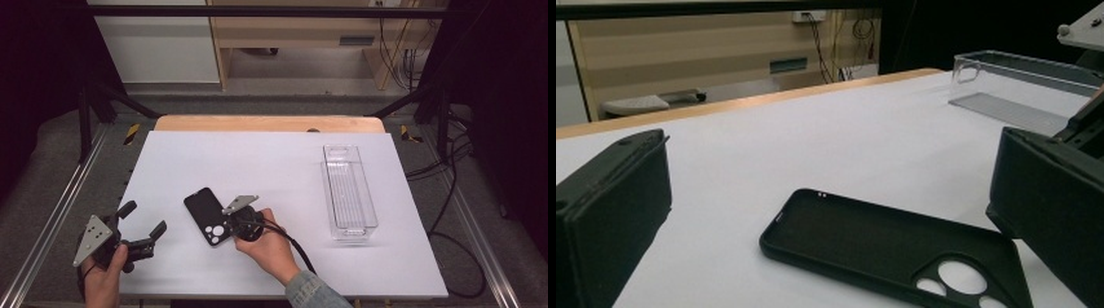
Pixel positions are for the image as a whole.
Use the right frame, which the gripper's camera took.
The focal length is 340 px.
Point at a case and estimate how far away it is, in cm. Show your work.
Pixel: (876, 246)
Opposite edges: (769, 226), (1026, 284)
Size in the image = sqrt((1026 - 769)^2 + (284 - 226)^2) = 263 px
Real size ≈ 17.2 cm
Distance from the camera = focal length * real size / size in the image = 340 * 17.2 / 263 = 22.2 cm
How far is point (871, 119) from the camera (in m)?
0.46
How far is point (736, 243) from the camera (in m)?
0.24
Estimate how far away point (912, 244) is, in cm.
24.4
